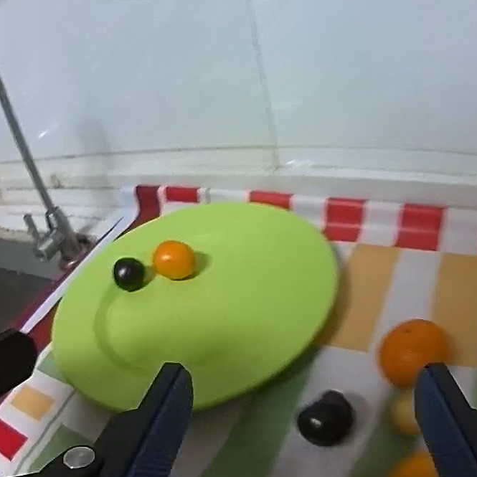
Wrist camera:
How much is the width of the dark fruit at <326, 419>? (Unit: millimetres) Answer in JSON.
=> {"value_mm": 30}
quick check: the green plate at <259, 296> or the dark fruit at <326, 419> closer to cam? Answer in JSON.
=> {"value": "dark fruit"}
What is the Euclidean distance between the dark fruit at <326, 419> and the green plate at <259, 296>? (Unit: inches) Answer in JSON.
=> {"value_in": 4.9}
